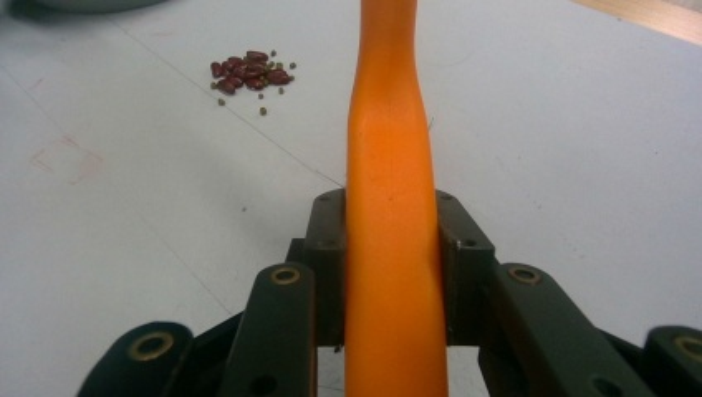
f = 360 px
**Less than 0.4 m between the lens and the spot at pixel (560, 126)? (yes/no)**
Yes

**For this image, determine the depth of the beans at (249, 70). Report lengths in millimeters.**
It's roughly 276 mm from the lens.

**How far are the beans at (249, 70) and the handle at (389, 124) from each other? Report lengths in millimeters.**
Estimated: 210 mm.

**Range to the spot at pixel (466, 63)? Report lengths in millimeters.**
The spot at pixel (466, 63) sits about 288 mm away.

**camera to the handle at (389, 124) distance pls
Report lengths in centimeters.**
10.2 cm.

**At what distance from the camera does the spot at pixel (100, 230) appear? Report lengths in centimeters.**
The camera is 21.0 cm from the spot at pixel (100, 230).

